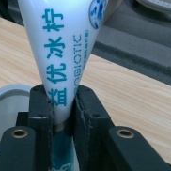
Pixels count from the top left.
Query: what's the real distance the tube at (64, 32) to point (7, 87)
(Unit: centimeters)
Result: A string stretched from the tube at (64, 32) to point (7, 87) would measure 9.7 cm.
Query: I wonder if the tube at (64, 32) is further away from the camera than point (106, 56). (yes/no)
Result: no
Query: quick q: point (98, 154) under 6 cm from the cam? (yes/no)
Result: no
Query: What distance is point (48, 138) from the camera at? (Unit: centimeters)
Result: Looking through the camera, point (48, 138) is about 7.7 cm away.
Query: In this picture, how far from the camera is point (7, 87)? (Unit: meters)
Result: Point (7, 87) appears at a camera distance of 0.154 m.
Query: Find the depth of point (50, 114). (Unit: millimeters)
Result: From the viewpoint of this photo, point (50, 114) is 81 mm away.
